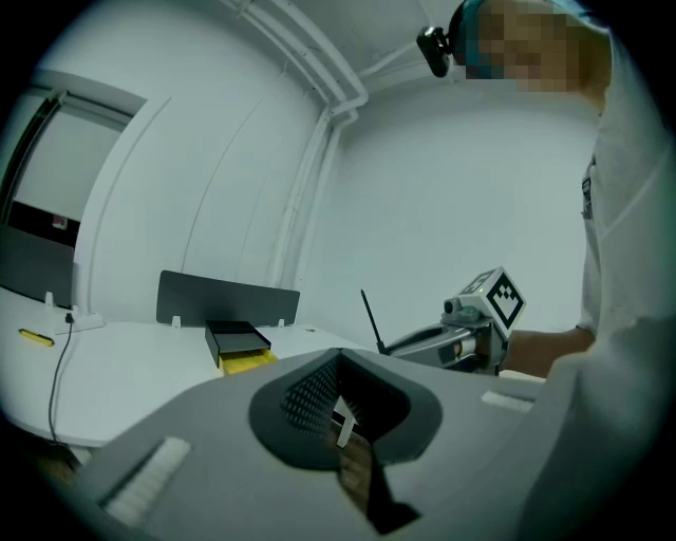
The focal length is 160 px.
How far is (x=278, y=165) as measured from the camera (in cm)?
97.2

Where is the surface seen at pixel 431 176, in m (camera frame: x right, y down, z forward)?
(0.660, -0.657, 0.946)

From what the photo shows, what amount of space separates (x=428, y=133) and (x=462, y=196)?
0.721 meters

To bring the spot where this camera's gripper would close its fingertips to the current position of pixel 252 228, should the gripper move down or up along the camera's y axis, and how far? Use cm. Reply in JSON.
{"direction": "up", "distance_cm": 30.3}

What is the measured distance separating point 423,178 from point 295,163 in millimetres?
964

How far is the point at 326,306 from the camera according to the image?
1177 mm

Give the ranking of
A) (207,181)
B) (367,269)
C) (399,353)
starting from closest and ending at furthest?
1. (399,353)
2. (207,181)
3. (367,269)

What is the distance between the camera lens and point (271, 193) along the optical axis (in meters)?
0.969

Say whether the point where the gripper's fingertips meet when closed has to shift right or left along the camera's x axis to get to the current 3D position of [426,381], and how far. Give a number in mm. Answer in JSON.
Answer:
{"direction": "right", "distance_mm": 27}

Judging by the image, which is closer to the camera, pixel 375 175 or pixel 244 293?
pixel 244 293

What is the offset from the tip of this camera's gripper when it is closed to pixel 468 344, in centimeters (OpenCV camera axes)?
(13.8, 3.2, 3.0)

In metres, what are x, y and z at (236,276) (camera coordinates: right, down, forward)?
(-0.599, 0.042, 0.840)

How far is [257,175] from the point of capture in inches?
34.08

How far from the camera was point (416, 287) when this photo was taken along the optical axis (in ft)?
2.884

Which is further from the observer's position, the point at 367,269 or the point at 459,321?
the point at 367,269

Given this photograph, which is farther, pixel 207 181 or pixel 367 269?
pixel 367 269

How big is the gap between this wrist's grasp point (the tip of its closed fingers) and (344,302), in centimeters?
101.3

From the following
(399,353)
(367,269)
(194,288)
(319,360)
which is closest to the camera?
(319,360)

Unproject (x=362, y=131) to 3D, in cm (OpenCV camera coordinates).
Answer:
(27.0, -153.7, 144.1)

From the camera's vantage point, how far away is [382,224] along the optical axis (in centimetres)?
108.1

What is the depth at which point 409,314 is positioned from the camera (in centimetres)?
86.9

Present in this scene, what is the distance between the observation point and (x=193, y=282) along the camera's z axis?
567 millimetres

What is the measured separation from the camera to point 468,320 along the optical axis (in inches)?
6.25

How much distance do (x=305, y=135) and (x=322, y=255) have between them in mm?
1052

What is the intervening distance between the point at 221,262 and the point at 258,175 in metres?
0.586

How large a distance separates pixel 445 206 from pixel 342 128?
54.57 inches

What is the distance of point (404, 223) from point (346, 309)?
703 mm
